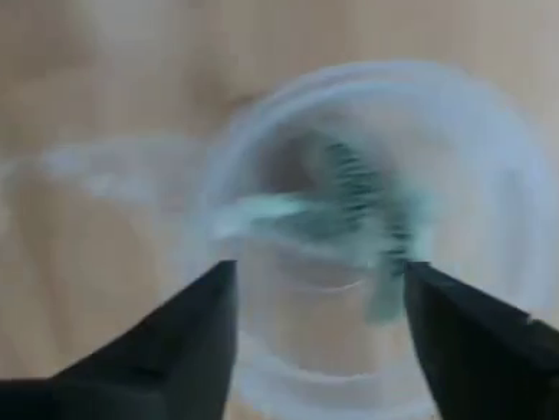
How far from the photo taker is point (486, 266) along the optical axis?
0.628ft

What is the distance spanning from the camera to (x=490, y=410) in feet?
0.234

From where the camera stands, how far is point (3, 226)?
16.3cm

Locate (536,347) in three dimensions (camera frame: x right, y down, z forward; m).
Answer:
(0.036, 0.019, 0.065)

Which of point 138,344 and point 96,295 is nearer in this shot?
point 138,344

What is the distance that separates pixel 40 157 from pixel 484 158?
0.534 feet

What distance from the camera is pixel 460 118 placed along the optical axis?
0.174m

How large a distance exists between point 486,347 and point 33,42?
156 millimetres

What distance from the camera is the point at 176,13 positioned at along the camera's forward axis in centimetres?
15.3

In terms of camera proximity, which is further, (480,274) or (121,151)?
(480,274)

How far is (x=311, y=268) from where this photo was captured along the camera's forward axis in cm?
18.0

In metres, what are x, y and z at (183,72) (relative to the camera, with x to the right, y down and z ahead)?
(-0.033, -0.047, 0.158)

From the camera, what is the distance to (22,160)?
0.519 ft

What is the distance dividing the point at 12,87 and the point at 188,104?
0.058 meters

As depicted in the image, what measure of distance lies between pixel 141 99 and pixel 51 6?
1.58 inches

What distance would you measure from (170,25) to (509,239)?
0.154 metres

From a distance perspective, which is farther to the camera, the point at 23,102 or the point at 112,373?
the point at 23,102

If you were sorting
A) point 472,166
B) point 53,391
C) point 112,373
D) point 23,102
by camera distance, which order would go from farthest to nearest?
point 472,166, point 23,102, point 112,373, point 53,391

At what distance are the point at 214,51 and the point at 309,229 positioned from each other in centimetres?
7.0

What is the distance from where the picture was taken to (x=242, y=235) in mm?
173

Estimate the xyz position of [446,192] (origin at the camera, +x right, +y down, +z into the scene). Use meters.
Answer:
(0.065, -0.007, 0.181)

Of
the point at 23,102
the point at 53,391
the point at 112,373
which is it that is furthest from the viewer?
the point at 23,102

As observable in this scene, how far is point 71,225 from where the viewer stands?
0.543 feet
